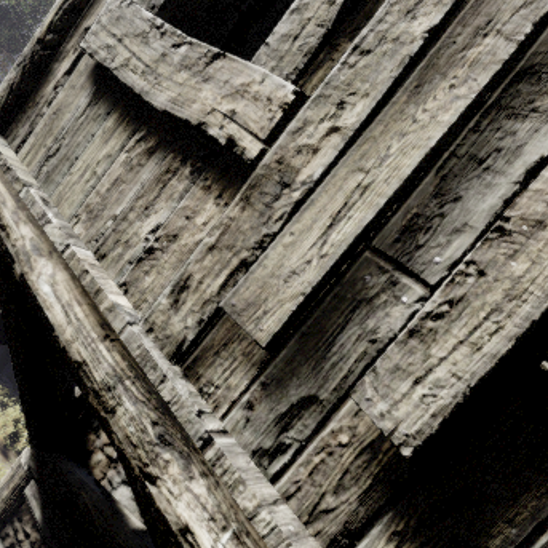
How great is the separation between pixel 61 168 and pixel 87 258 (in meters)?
0.63

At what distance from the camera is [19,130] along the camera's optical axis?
8.58 feet

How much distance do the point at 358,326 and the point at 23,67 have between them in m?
2.37

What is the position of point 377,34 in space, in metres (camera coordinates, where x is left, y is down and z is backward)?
(-0.31, -0.74, -1.61)

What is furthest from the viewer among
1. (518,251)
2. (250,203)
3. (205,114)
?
(205,114)

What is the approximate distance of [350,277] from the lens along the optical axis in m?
1.47

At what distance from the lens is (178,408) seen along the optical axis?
149cm

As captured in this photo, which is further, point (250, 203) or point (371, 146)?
point (250, 203)

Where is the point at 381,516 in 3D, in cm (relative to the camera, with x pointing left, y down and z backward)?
(-25, 58, -126)

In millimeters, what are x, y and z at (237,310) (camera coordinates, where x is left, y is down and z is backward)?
(118, 113, -1569)

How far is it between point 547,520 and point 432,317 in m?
0.47

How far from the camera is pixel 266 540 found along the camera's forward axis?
126 centimetres

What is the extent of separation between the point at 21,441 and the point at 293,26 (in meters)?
9.07

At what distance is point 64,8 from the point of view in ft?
8.53

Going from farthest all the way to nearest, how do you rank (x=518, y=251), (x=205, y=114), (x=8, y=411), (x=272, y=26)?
(x=8, y=411) → (x=272, y=26) → (x=205, y=114) → (x=518, y=251)

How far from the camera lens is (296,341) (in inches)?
58.6

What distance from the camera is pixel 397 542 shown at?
4.05 feet

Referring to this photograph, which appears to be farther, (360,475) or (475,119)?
(475,119)

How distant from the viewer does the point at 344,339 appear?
4.68ft

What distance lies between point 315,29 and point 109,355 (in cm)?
132

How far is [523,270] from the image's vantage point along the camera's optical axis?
1186 mm

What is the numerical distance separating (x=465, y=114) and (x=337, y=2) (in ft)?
2.09
